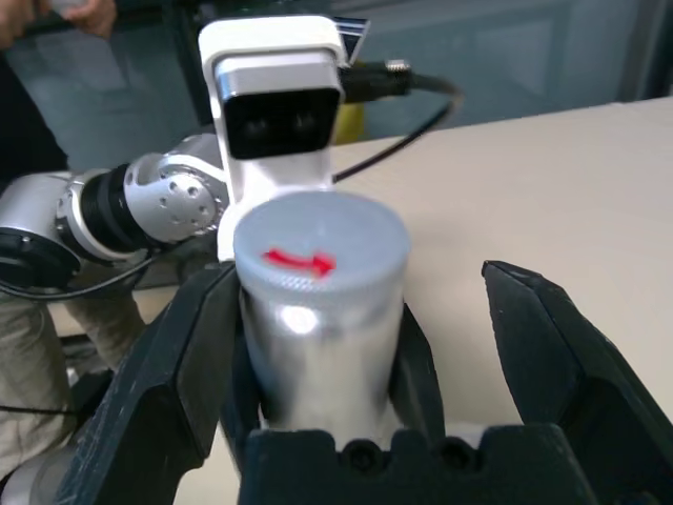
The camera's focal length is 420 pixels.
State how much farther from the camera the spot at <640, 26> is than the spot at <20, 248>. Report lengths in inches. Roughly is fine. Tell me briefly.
About 38 inches.
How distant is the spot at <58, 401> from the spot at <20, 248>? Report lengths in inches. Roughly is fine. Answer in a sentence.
They're about 22 inches apart.
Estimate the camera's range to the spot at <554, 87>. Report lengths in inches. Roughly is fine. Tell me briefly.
Close to 50 inches.
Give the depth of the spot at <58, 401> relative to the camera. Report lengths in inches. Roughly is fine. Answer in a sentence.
The camera is 27 inches from the spot at <58, 401>.
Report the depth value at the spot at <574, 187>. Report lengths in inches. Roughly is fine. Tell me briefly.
Somewhere near 19 inches.
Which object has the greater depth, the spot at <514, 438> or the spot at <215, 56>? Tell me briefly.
the spot at <215, 56>
